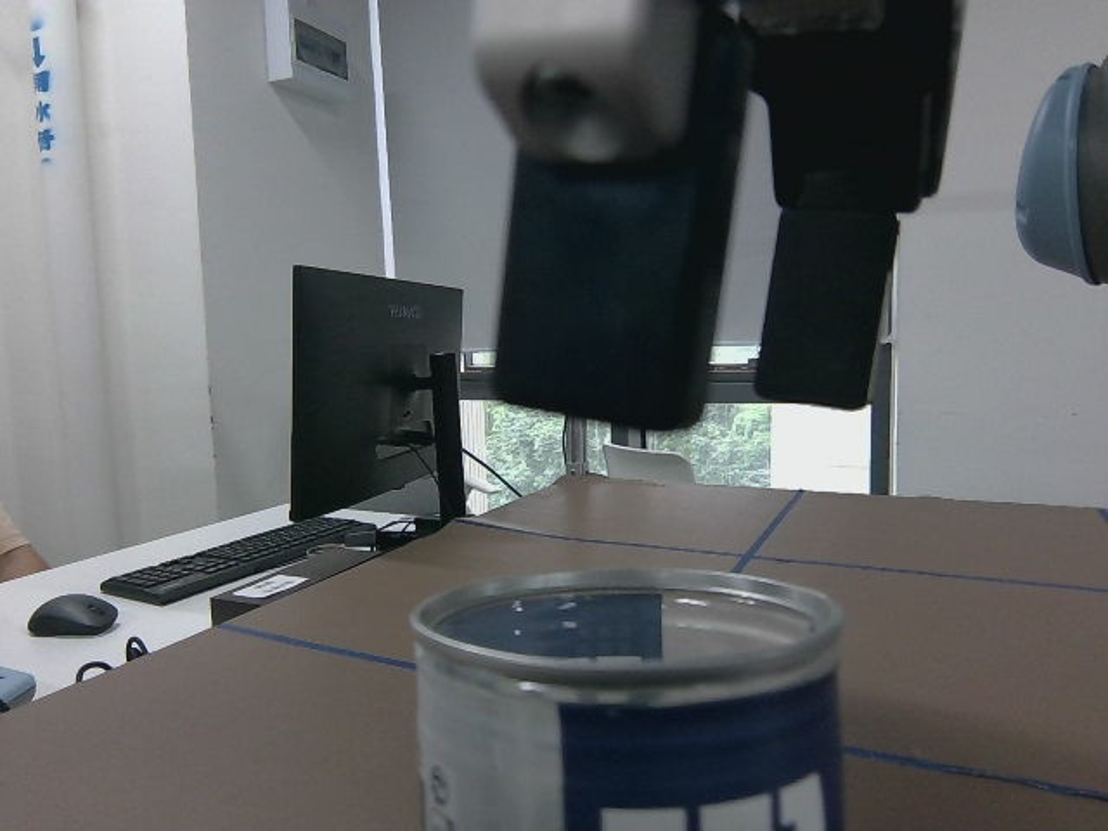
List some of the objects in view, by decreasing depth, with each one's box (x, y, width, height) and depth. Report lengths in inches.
- white electrical box: [265, 0, 88, 99]; 95.8 in
- black computer monitor: [289, 265, 175, 258]; 45.0 in
- black keyboard: [100, 516, 270, 90]; 44.9 in
- black computer mouse: [28, 594, 90, 43]; 39.2 in

